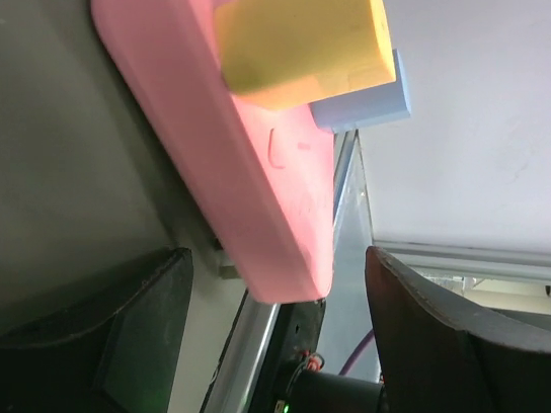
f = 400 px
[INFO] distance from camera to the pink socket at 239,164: 126 millimeters
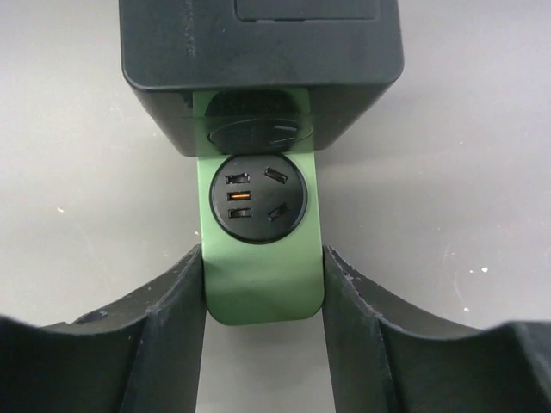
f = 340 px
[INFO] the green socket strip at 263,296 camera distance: 127 millimeters
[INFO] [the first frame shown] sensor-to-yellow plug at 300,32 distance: 99 millimeters
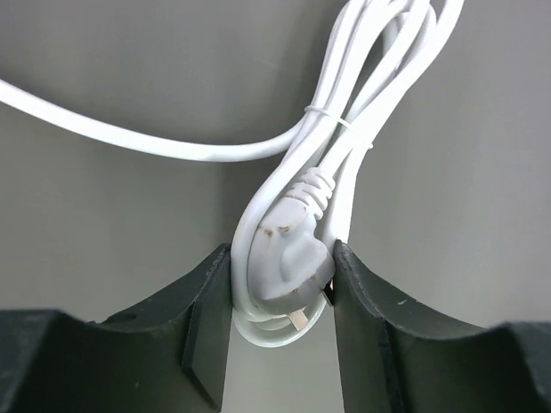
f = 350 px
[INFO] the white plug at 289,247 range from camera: 125 millimeters
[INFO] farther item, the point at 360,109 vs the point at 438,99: The point at 438,99
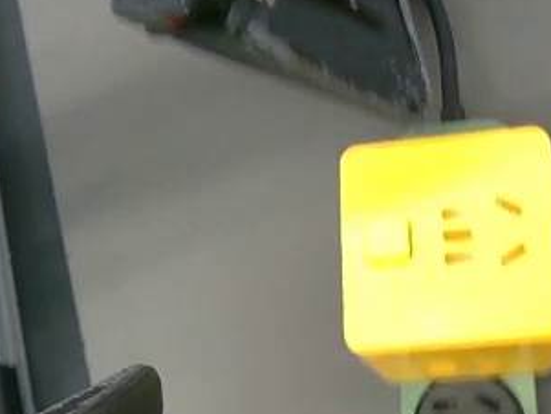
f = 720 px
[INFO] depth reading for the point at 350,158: 202 millimeters
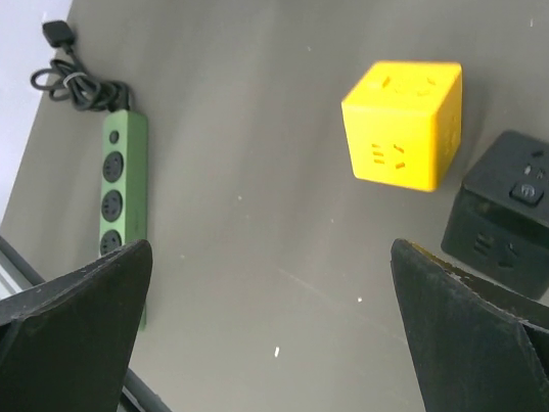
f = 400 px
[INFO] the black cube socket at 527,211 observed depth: 188 millimeters
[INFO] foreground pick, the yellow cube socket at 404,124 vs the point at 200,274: The yellow cube socket at 404,124
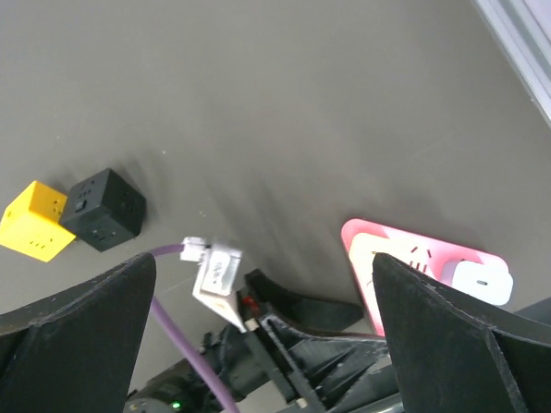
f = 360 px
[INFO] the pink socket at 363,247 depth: 337 millimeters
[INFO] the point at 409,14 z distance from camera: 359 millimeters
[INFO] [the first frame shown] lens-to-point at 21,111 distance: 93 millimeters
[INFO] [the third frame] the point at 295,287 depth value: 121 millimeters
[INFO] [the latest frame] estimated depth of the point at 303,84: 385 millimeters
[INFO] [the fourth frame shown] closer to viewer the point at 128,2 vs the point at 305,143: The point at 128,2
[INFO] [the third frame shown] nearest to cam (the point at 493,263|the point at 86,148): The point at 86,148
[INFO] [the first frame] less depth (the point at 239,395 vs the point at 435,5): The point at 239,395
